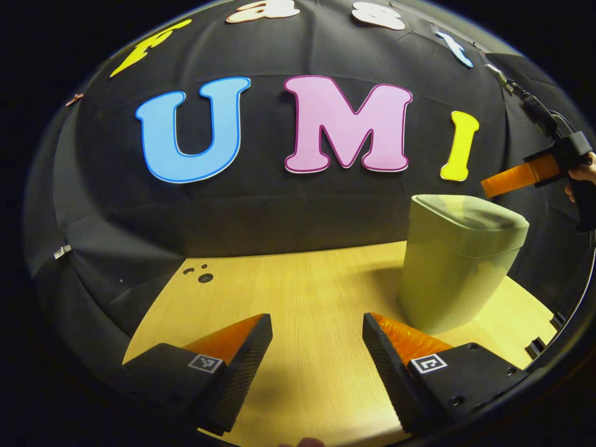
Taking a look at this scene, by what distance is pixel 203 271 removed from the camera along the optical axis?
0.581 metres

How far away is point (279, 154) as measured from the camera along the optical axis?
0.456 metres

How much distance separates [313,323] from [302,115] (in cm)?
53.7

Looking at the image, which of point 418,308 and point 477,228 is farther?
point 418,308

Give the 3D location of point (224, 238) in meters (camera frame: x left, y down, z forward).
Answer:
(0.230, 0.050, 0.587)

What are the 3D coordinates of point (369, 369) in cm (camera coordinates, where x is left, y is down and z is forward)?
(-11.9, 29.4, 24.4)

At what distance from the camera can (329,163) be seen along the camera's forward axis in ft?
1.572

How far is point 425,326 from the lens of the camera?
28.3 cm

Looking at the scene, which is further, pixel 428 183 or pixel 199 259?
pixel 199 259

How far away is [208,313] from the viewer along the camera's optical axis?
406 millimetres

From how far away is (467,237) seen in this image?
0.624 feet

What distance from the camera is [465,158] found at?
45.7 centimetres

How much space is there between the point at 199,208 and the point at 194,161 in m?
0.157

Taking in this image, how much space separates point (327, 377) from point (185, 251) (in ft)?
1.971

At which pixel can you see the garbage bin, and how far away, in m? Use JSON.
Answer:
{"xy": [457, 267], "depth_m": 0.214}

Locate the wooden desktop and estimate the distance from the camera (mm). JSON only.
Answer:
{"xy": [302, 298], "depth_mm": 457}

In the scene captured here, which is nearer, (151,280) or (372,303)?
(372,303)

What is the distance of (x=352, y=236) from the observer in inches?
24.47

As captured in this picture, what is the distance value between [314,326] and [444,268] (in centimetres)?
28.8
